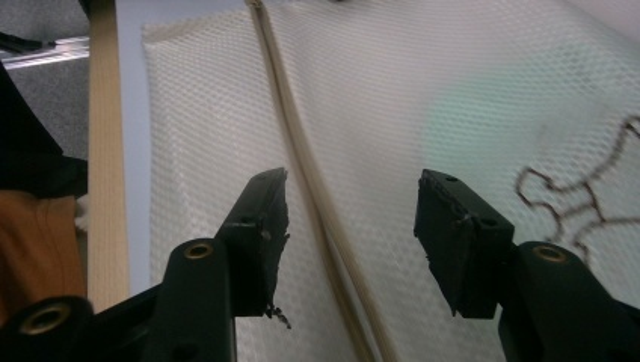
The range from the camera to the point at (156, 202) is 0.163 metres.
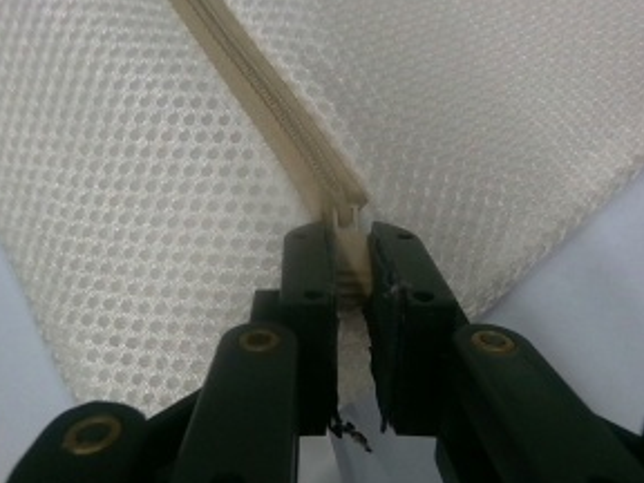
The range from the camera to the point at (92, 164) is 0.119 metres.
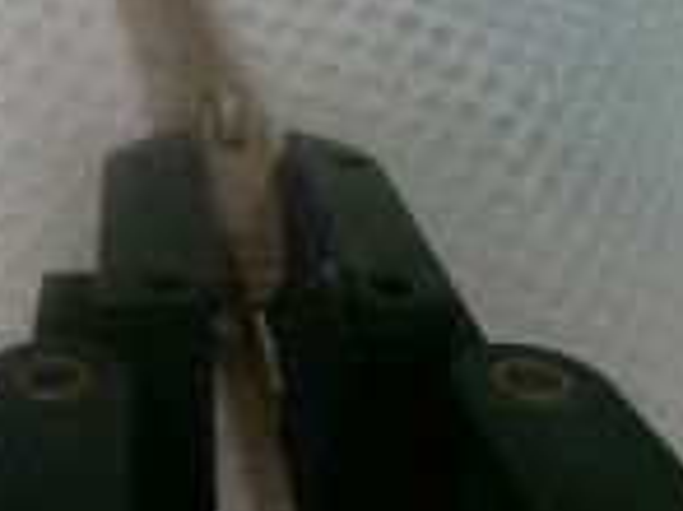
The range from the camera to the point at (146, 11) is 0.120 metres.
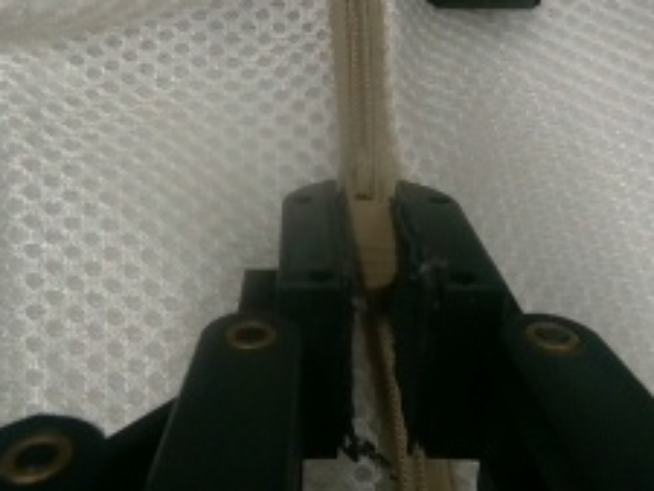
The range from the camera to the point at (635, 135) is 0.139 metres.
